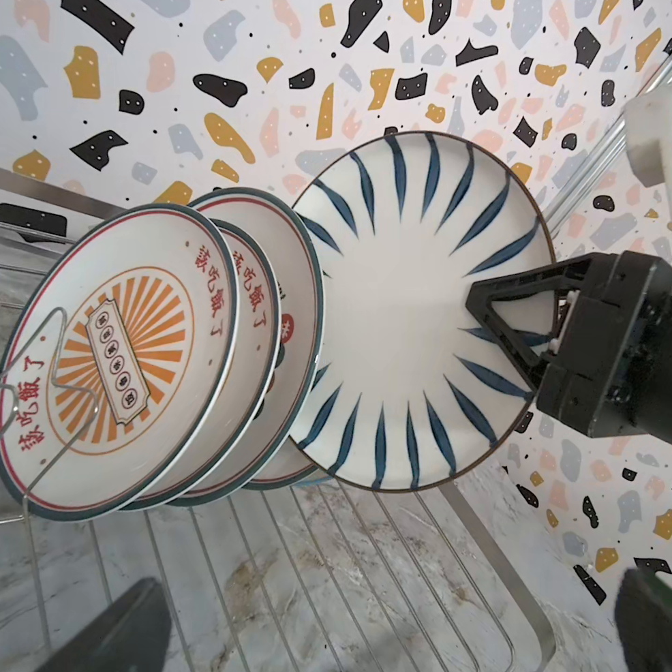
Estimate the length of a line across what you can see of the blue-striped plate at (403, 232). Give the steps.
Actual size ≈ 19.7 cm
Edges: (419, 488), (426, 131)
Size in the image = √((426 − 419)² + (488 − 131)²) = 357 px
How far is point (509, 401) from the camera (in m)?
0.240
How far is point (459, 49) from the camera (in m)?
0.556
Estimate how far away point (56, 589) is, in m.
0.256
